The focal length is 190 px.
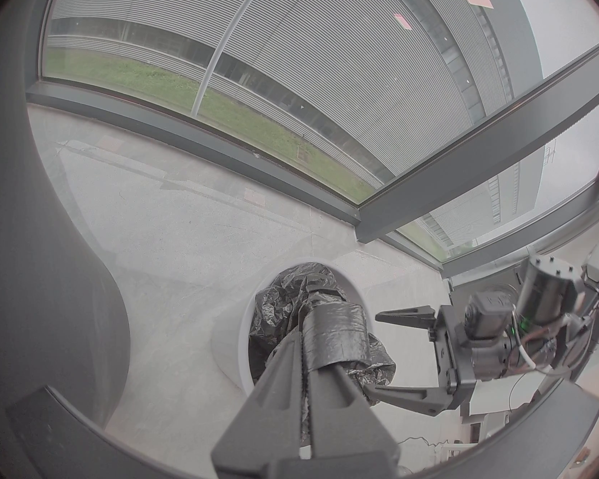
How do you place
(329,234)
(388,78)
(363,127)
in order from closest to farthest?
(388,78)
(363,127)
(329,234)

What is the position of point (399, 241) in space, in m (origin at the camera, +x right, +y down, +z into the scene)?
(0.587, 0.012, 1.013)

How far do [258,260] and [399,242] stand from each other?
87.0cm

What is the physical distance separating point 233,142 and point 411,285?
1157 mm

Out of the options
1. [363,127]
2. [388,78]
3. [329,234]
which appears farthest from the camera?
[329,234]

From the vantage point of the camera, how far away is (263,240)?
1.702ft

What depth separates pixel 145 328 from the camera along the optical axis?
0.861 feet

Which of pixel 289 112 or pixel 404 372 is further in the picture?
pixel 404 372

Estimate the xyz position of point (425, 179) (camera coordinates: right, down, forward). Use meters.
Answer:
(0.443, -0.210, 0.563)

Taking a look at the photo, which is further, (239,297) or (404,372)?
(404,372)

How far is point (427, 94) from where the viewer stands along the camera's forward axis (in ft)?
1.213

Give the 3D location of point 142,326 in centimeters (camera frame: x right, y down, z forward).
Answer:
(-29.0, 16.1, 26.0)

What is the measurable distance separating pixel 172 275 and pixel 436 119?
83.2 centimetres

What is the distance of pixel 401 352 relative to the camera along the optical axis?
69.5 cm

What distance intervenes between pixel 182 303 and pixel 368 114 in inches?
26.03

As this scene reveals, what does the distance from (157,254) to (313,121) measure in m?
0.516

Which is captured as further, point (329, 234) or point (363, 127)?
point (329, 234)

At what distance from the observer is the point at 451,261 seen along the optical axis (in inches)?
56.88

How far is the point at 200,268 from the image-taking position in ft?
1.257

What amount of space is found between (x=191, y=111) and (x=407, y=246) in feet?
4.048

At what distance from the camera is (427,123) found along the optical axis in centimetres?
45.6

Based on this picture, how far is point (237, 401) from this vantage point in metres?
0.297

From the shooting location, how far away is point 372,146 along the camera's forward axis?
1.798 feet
